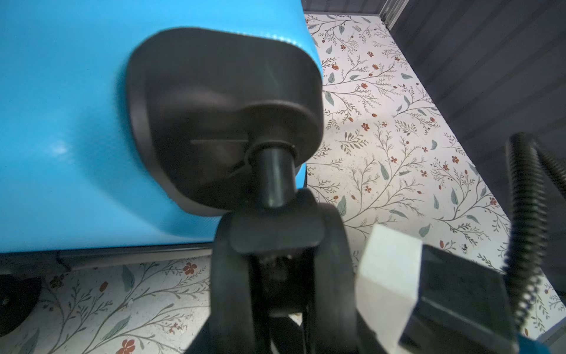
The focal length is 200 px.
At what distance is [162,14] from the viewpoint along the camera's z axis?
0.217 ft

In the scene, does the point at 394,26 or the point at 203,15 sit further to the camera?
the point at 394,26

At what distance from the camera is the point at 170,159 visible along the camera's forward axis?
7.0 centimetres

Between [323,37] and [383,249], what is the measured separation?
51.8cm

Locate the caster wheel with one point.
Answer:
(14,304)

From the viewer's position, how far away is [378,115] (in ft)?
1.334

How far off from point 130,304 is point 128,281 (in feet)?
0.076

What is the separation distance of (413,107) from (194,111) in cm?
50.5

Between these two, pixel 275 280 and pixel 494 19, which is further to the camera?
pixel 494 19

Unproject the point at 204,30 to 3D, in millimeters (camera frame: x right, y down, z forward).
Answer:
(-27, -46, 66)

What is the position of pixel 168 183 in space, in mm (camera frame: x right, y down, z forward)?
(-43, 2, 75)

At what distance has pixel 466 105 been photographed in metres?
0.460

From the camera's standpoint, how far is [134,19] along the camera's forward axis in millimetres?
65

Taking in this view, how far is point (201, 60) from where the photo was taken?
0.063 meters

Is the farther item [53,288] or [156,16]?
[53,288]

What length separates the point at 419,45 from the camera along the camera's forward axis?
0.537m

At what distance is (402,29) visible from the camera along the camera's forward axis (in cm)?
57.2

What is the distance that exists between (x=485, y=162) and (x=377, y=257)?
1.845 ft
